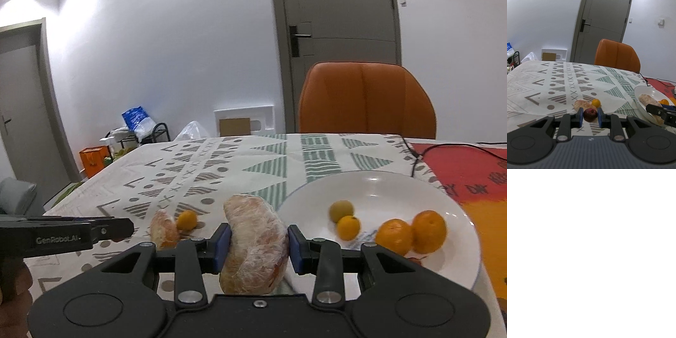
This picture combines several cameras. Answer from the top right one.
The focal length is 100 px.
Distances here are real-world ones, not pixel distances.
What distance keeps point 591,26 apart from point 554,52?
77.4cm

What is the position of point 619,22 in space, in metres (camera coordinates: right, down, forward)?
(0.513, -1.131, 1.459)

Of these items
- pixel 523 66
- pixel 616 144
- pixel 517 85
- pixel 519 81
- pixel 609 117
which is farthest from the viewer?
pixel 523 66

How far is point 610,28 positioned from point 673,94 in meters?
1.482

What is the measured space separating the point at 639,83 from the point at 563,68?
1.235 ft

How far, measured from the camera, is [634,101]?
31.1 centimetres

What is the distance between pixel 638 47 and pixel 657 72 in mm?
519

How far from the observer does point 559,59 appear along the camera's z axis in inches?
62.70

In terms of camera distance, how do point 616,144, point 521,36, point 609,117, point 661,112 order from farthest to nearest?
point 521,36
point 661,112
point 609,117
point 616,144

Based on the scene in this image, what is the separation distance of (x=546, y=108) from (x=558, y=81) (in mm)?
130

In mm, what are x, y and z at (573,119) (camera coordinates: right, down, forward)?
(-19, 37, 97)

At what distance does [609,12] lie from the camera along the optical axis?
1.334 metres

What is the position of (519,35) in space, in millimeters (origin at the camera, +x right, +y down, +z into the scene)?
(-1265, -879, 1187)

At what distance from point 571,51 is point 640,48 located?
1.122 m

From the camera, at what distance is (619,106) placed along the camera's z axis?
0.269 meters

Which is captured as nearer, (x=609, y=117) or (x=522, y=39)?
(x=609, y=117)

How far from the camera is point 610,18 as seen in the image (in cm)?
139.1

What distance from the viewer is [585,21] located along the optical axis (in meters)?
1.362

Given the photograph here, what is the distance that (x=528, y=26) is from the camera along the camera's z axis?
1.160m

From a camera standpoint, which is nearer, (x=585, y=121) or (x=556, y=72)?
(x=585, y=121)

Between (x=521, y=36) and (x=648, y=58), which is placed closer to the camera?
(x=648, y=58)

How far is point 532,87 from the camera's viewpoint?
0.256 metres

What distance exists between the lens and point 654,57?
961 mm
